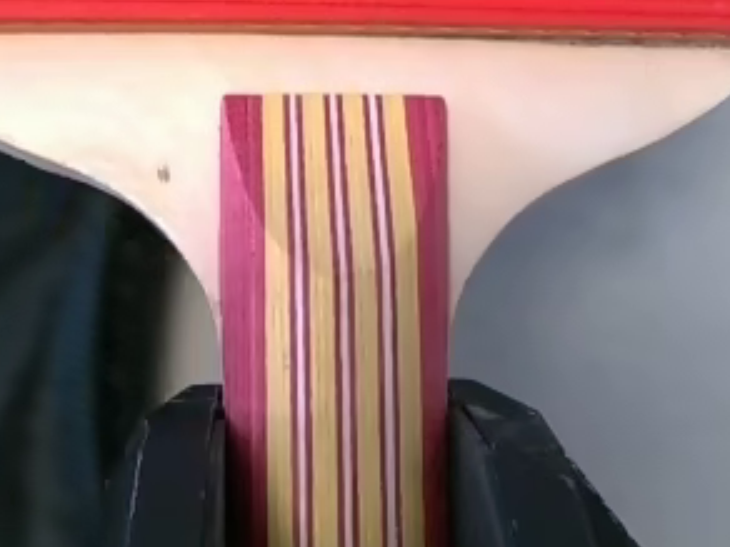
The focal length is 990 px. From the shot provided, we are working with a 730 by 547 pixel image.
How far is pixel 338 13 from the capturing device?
114 millimetres

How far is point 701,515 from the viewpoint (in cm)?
17.2

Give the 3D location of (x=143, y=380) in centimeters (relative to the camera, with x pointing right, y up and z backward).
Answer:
(-3.7, -1.8, -16.1)

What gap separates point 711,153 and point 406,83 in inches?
4.04

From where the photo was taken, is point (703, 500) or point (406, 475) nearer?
point (406, 475)

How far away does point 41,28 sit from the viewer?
10.9cm

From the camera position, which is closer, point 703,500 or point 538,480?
point 538,480

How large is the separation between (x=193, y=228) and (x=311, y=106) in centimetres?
1.9

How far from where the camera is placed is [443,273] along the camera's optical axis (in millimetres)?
108

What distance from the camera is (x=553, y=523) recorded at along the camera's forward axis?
3.52 inches

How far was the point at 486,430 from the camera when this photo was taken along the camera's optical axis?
4.02 inches

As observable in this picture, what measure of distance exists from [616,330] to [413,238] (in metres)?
0.088

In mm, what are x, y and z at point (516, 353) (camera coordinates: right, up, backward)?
(27, -15, -180)

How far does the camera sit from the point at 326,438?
10.1cm

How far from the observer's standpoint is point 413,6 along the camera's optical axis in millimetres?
115

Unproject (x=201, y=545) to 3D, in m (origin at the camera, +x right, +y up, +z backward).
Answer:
(-0.014, -0.024, -0.083)

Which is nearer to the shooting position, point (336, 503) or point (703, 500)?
point (336, 503)

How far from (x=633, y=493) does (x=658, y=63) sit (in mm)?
81

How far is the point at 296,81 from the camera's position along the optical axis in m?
0.113

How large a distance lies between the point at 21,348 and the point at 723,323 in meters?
0.125

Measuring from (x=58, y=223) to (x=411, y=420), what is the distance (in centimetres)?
9.3
